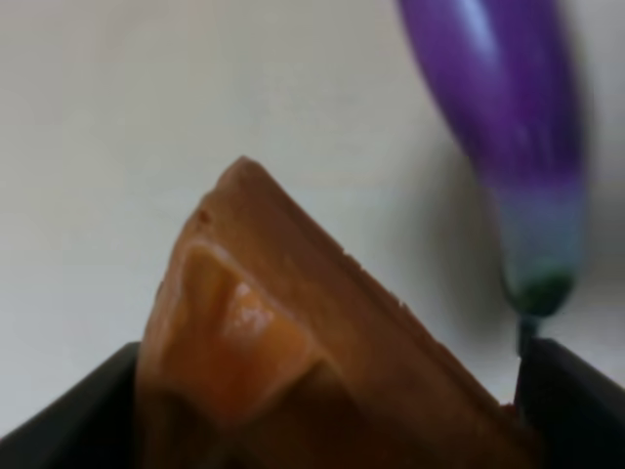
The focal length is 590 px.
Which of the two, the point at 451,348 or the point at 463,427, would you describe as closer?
the point at 463,427

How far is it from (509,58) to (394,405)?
14.5 centimetres

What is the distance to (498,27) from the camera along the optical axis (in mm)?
191

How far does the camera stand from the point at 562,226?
0.709 feet

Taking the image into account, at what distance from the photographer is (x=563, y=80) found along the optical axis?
196 mm

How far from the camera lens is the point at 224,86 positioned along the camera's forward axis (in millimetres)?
243

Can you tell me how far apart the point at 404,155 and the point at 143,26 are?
0.385ft

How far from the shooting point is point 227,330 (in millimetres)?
88

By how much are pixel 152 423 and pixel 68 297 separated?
0.193 m

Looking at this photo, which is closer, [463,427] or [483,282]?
[463,427]

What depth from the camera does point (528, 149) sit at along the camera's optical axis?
0.201 meters

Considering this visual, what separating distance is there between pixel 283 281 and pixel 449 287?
18.3cm

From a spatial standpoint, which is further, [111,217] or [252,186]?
[111,217]

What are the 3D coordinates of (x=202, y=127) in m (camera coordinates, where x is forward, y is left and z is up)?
(0.248, 0.048, 0.046)

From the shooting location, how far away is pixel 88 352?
0.276m

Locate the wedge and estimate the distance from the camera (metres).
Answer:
(294,353), 0.084 metres

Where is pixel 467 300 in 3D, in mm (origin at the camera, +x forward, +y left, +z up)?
(259, -65, -27)

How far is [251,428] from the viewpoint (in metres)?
0.086
